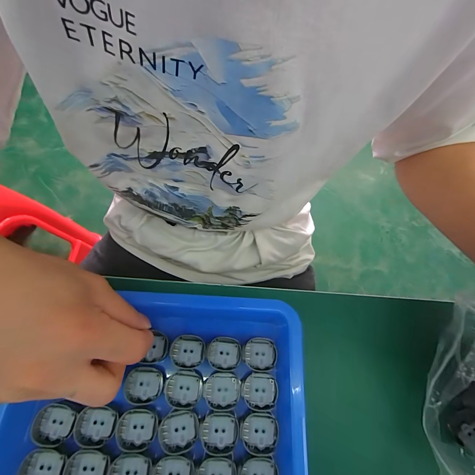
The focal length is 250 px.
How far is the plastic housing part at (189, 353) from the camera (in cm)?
20.5
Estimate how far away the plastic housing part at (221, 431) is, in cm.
18.4
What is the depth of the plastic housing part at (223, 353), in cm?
20.6
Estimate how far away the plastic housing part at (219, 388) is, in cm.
19.5
